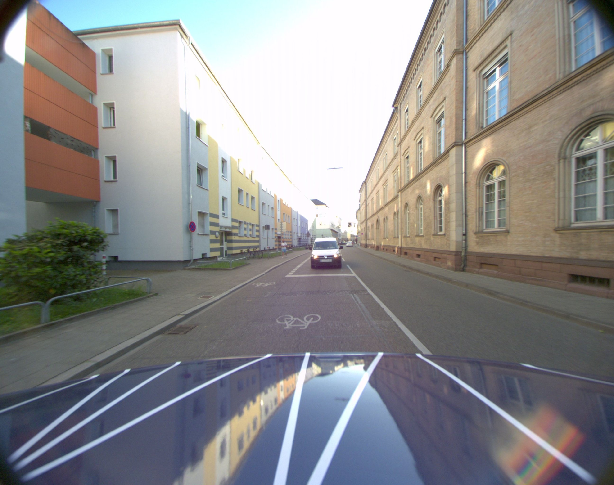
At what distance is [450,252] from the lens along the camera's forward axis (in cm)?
1069

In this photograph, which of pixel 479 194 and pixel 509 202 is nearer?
pixel 509 202

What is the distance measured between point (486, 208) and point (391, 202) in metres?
15.2

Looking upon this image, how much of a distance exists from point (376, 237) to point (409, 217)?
58.0 ft

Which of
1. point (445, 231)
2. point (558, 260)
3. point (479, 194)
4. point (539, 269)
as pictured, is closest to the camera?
point (558, 260)

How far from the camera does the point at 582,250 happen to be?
574cm

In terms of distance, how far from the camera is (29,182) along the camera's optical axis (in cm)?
841

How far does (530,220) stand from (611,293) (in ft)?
8.90

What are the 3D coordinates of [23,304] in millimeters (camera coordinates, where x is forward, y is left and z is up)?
(4261, 5624, -1179)

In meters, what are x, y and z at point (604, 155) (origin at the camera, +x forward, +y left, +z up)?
(5.47, -7.52, 2.27)

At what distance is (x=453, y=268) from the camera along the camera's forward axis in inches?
399

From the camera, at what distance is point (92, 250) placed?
5279 millimetres

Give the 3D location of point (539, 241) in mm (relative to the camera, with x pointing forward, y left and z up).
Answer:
(6793, -7287, 117)

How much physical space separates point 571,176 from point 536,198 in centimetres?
90

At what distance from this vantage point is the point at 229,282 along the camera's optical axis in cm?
895

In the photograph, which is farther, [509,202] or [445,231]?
[445,231]

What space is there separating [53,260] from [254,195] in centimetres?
1799

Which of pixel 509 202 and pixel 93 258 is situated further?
pixel 509 202

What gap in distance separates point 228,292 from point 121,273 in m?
7.89

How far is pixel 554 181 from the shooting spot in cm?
635

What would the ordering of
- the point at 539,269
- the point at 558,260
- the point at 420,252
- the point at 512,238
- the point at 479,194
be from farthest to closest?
1. the point at 420,252
2. the point at 479,194
3. the point at 512,238
4. the point at 539,269
5. the point at 558,260

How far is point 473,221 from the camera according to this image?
9479 mm

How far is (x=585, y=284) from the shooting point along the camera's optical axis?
5911 millimetres
